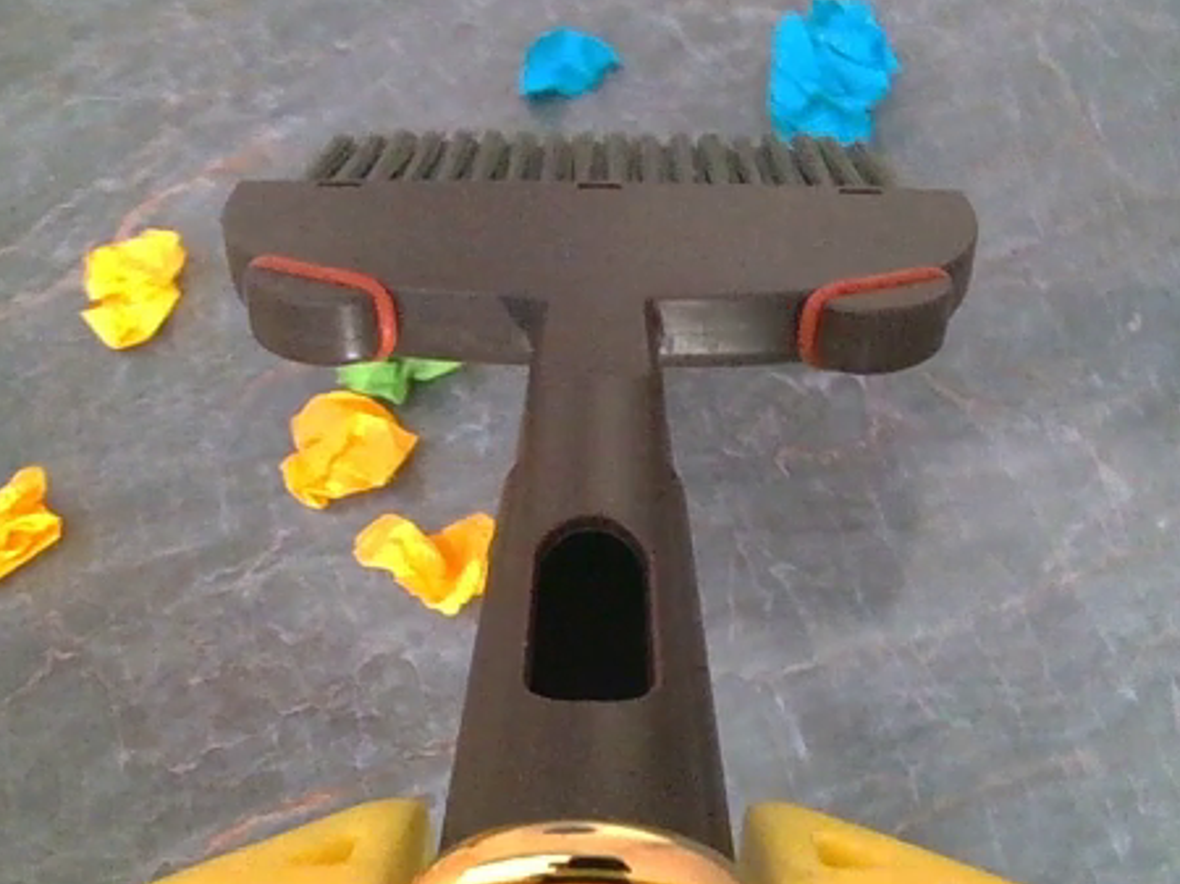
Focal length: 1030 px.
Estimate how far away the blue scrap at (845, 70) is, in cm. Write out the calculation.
Physical size ~ 4.1 cm
Edge pixels: (772, 64), (893, 74)
Apparent size = sqrt((893 - 772)**2 + (74 - 64)**2) = 121 px
Depth = focal length * physical size / apparent size = 1030 * 4.1 / 121 = 34.9 cm
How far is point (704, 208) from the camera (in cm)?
20.0
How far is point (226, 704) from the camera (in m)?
0.37
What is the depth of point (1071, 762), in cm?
29.8
